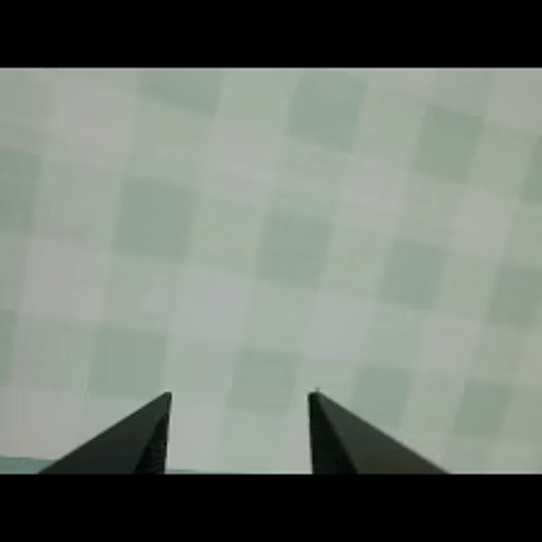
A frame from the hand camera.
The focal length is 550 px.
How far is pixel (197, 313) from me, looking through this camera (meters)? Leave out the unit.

0.312

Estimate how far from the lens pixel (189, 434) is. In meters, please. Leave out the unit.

0.324

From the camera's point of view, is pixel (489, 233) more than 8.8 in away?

yes

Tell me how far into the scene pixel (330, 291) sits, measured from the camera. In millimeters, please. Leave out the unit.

332

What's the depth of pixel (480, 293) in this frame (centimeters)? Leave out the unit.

36.2

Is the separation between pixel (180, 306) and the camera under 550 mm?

yes

